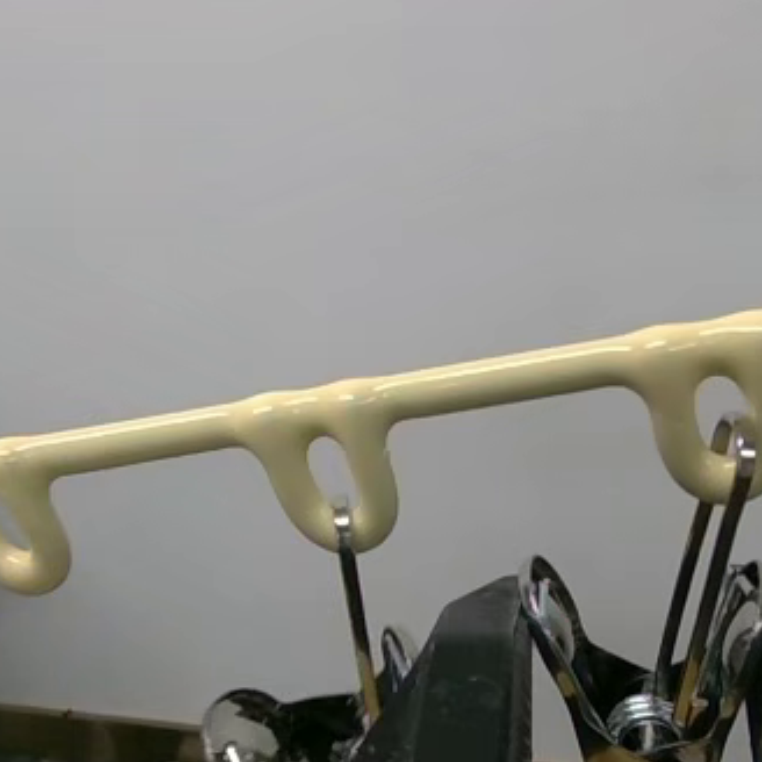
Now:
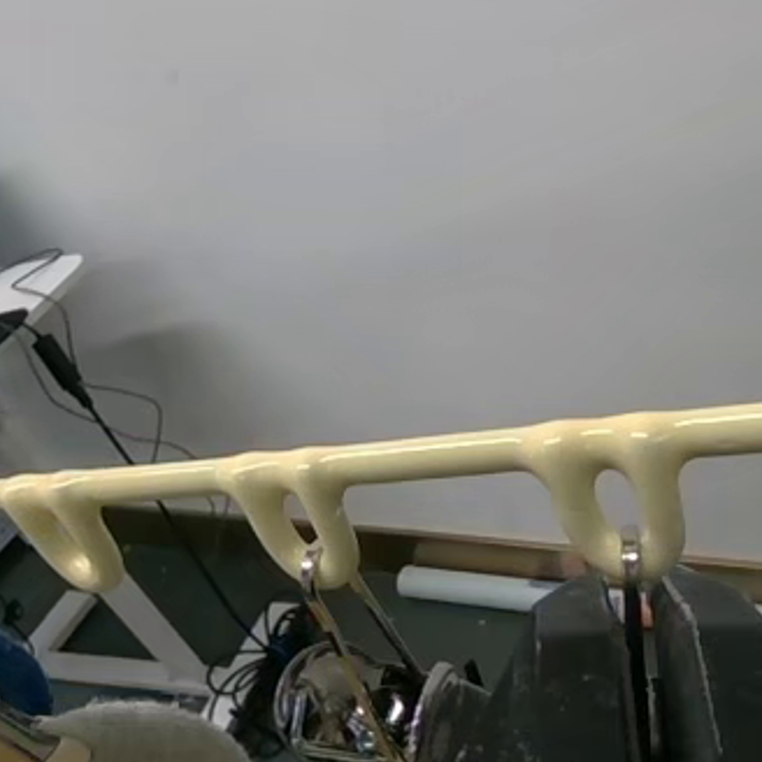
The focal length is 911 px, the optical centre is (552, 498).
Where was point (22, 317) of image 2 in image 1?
out of view
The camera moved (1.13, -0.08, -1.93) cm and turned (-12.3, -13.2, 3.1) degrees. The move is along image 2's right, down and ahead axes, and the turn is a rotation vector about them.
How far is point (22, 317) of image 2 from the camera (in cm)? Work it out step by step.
Match in image 1: out of view, so can't triangulate
Estimated depth ≈ 93.1 cm
